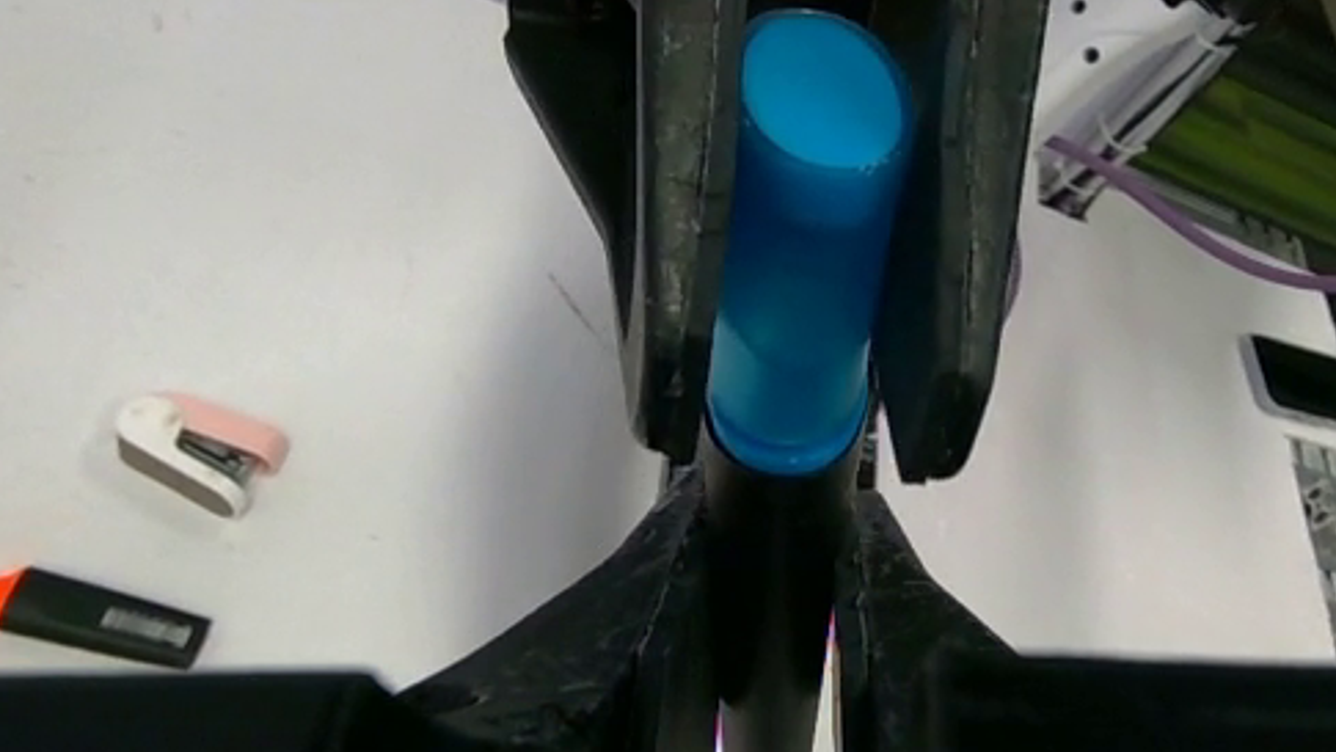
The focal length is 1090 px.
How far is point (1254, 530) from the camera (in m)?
0.82
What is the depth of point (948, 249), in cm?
8.4
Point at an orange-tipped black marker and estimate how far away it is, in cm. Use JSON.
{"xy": [37, 604], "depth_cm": 43.5}
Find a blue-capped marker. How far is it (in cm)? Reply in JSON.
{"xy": [827, 122], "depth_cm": 8.4}
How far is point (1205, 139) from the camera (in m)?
2.78
